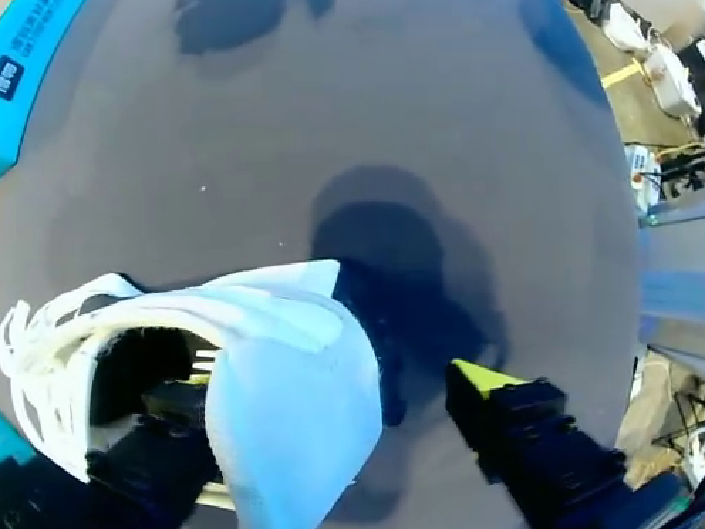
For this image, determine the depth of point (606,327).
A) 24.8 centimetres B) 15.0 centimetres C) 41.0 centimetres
B)
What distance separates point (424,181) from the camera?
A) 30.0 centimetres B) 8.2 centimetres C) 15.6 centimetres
C)
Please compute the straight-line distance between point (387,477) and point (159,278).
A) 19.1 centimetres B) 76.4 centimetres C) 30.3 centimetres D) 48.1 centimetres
A)
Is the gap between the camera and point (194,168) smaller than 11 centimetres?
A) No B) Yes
A)
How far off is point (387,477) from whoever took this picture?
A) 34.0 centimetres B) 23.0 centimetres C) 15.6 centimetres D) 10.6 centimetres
C)
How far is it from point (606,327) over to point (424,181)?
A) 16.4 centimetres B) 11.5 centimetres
A)
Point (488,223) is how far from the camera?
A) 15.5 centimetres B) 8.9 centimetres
A)
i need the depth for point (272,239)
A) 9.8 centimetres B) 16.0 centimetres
B)
